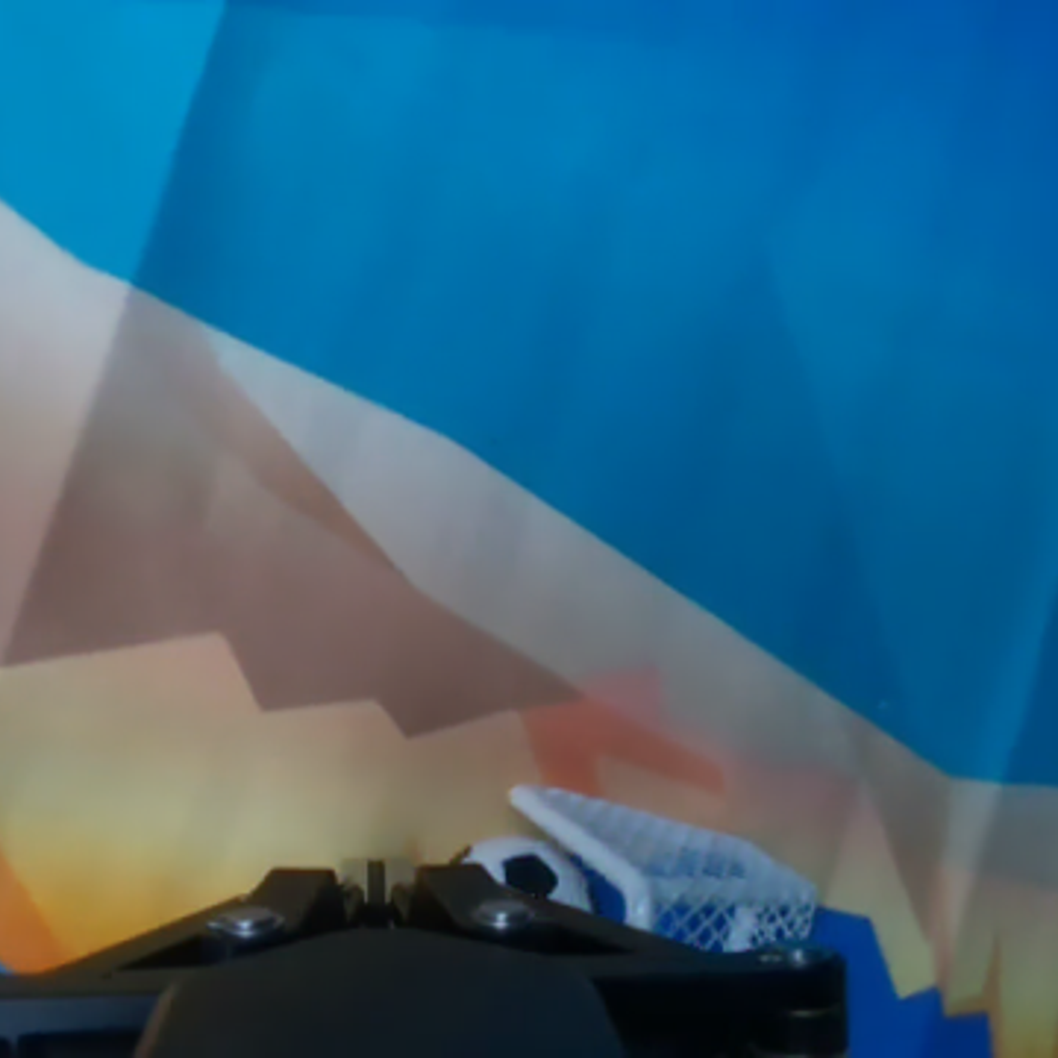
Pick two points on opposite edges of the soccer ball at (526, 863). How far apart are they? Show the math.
Actual size ≈ 2.4 cm
Edge pixels: (475, 844), (585, 886)
Size in pixels = √((585 − 475)² + (886 − 844)²) = 118 px
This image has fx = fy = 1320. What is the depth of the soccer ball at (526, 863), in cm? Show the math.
Depth = focal length × actual size ÷ size in pixels = 1320 × 2.4 ÷ 118 = 26.8 cm
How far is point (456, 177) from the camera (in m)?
0.260
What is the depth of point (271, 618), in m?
0.254
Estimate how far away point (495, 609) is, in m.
0.269
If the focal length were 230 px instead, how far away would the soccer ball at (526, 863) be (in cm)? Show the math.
Depth = focal length × actual size ÷ size in pixels = 230 × 2.4 ÷ 118 = 4.7 cm
